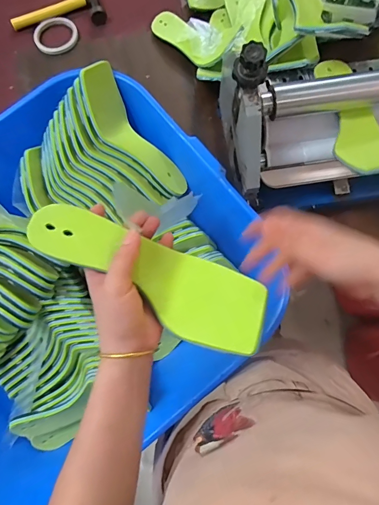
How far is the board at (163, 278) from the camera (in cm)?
31.6
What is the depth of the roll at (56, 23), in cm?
75.8
